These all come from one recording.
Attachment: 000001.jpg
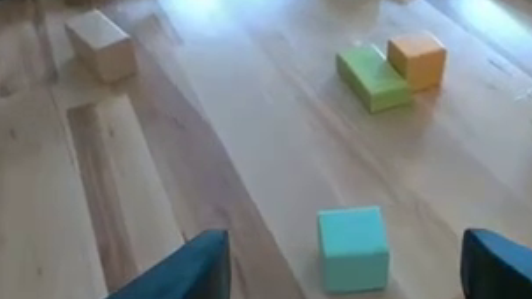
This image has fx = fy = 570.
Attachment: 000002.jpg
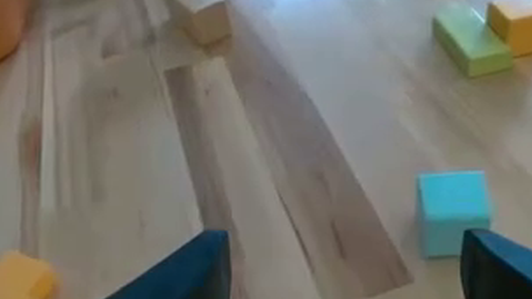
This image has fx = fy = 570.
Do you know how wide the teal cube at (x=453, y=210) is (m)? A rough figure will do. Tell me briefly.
roughly 0.03 meters

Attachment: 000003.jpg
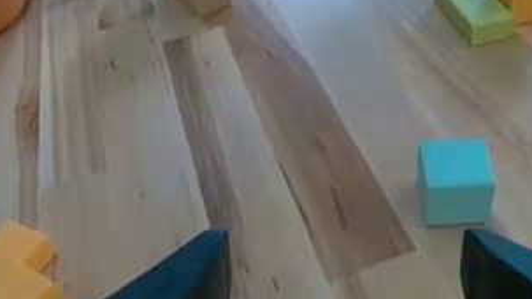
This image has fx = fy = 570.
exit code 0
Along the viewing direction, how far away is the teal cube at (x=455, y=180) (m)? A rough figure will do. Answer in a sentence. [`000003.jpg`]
That's 0.25 meters.

